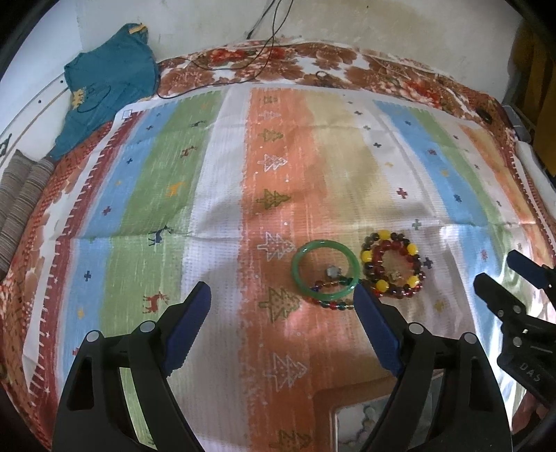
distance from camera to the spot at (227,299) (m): 0.200
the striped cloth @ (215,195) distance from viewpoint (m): 0.265
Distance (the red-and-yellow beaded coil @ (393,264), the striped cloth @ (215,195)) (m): 0.236
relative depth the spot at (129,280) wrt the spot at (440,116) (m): -0.253
